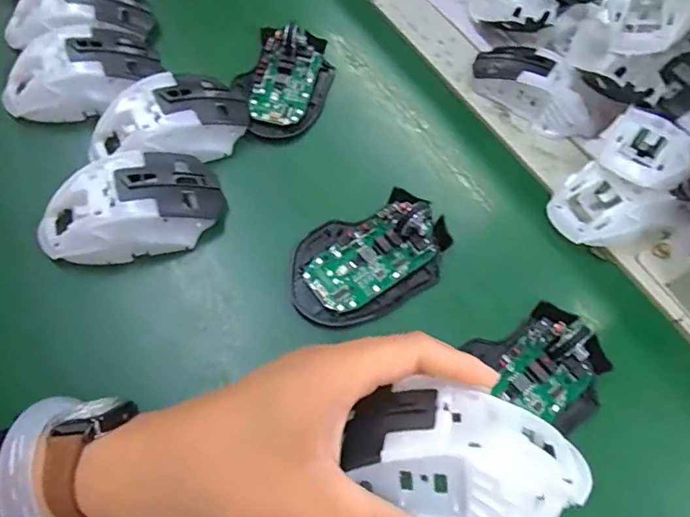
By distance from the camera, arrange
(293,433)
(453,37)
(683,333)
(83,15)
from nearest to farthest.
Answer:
(293,433), (683,333), (83,15), (453,37)

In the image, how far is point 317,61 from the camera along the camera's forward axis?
412 millimetres

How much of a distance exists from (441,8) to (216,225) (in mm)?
315

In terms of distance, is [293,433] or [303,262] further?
[303,262]

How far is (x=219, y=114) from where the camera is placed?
14.01 inches

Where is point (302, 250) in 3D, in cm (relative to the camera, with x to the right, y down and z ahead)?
(-2.9, -0.5, 33.0)

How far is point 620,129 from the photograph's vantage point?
34.7cm

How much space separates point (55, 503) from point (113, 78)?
298 millimetres

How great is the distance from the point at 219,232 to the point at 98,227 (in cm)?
7.4

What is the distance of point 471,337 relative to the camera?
313 mm

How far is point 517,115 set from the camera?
1.351ft

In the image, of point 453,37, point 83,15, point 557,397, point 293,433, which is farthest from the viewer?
point 453,37

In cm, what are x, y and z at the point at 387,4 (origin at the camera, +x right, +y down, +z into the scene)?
(4.1, -24.4, 47.3)

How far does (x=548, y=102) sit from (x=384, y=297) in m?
0.219

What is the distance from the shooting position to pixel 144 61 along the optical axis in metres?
0.382

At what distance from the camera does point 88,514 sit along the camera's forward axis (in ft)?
0.557

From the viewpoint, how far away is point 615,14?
1.151 feet

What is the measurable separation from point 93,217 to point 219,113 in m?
0.116

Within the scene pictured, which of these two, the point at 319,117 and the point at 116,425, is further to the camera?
the point at 319,117

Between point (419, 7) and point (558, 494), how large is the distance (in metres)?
0.441

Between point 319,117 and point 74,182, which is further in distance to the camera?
point 319,117

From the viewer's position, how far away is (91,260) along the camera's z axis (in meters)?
0.313

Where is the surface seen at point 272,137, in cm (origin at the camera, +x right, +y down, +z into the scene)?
(-5.6, -9.3, 37.7)
